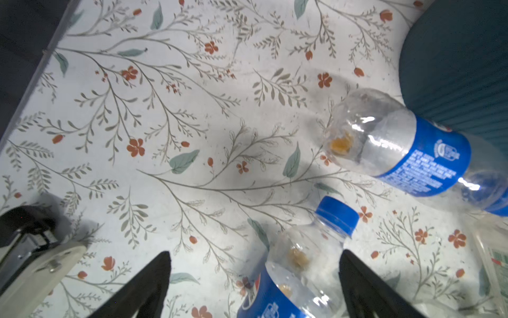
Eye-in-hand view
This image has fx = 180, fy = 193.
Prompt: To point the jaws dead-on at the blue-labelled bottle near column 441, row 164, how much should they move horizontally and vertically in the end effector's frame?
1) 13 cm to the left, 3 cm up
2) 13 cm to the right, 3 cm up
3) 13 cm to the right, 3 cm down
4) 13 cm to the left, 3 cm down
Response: 2)

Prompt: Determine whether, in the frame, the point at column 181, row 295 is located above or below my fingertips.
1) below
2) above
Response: 1)

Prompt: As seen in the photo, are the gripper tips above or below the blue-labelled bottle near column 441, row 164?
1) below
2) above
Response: 1)

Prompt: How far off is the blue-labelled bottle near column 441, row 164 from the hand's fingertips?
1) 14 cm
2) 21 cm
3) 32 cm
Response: 1)

